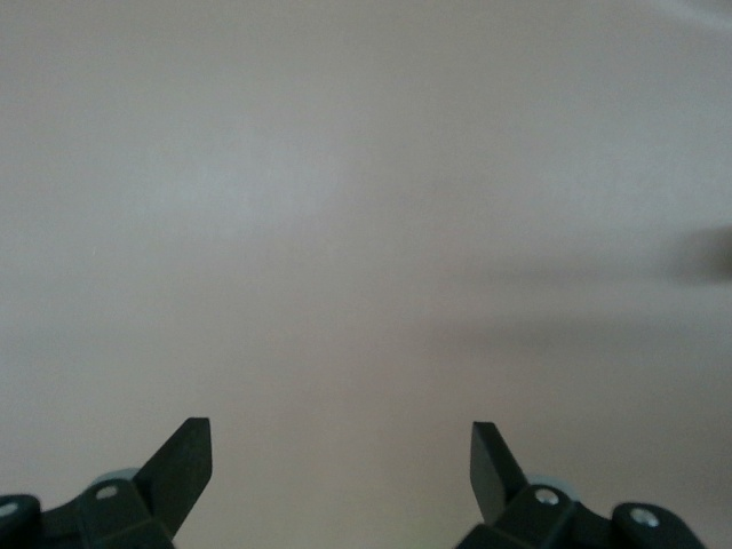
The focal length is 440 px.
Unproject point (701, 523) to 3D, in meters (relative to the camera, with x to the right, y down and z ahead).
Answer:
(0.509, 0.374, 0.676)

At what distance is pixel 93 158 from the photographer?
635 millimetres

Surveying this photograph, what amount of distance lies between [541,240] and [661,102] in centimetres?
24.3

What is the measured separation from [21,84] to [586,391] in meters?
0.929

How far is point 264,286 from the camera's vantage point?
25.63 inches

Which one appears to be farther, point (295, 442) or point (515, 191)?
point (295, 442)

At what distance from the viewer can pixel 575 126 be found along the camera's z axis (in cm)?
60.6

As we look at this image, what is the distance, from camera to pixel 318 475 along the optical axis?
27.03 inches

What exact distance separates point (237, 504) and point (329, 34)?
71.6 cm

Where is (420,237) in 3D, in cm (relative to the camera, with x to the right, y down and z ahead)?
(7.2, -6.0, 63.3)

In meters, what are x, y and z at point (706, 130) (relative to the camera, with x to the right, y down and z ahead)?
(0.460, -0.203, 0.601)

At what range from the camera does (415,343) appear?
2.146 ft

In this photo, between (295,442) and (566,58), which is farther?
(295,442)

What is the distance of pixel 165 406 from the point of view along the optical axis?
0.681m

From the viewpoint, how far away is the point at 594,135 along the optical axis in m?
0.606

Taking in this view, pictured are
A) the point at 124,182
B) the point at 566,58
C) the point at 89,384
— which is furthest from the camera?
the point at 89,384

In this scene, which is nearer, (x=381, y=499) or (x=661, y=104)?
(x=661, y=104)

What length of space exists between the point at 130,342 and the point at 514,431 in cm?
59.6

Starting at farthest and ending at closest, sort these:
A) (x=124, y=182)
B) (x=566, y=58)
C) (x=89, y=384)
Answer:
(x=89, y=384) → (x=124, y=182) → (x=566, y=58)

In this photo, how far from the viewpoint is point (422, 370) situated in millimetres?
659

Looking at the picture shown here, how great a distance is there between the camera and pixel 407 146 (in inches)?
24.32

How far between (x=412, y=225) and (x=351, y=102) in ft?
0.625

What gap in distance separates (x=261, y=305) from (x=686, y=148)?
2.092ft
